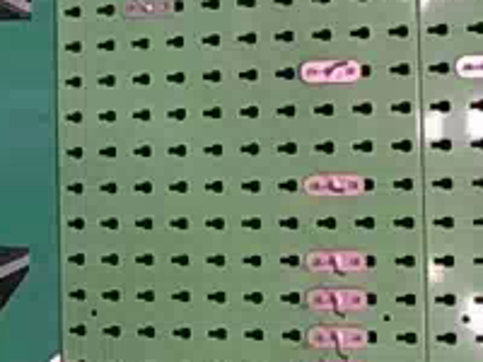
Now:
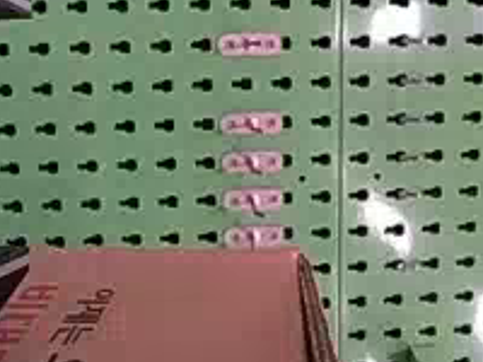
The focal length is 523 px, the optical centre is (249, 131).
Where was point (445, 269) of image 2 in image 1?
out of view
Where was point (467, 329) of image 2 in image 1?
out of view
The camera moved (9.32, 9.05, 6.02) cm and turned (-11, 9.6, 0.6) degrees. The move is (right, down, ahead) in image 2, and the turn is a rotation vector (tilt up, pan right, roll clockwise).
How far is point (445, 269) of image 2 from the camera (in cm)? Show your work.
Match in image 1: out of view, so can't triangulate
Depth ≈ 70.6 cm
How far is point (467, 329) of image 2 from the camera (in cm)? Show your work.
Match in image 1: out of view, so can't triangulate
Depth ≈ 72.3 cm
